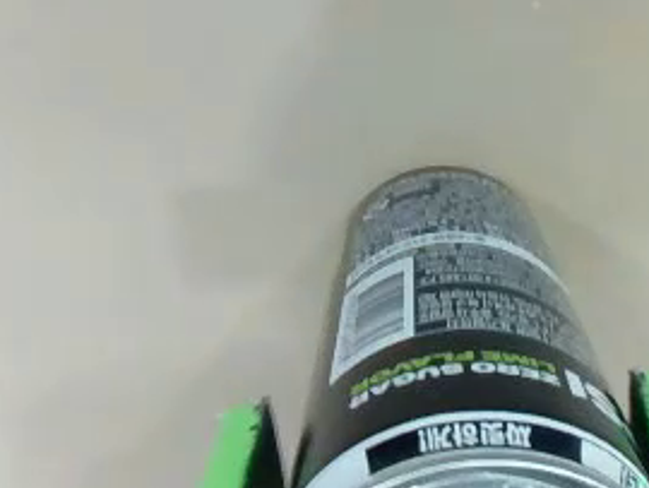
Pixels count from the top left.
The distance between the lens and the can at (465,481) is ten centimetres.
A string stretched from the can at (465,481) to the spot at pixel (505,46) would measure fourteen centimetres.
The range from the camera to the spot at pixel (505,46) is twenty-two centimetres.
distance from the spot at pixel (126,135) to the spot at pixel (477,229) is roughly eleven centimetres
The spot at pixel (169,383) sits twenty-six centimetres from the camera.
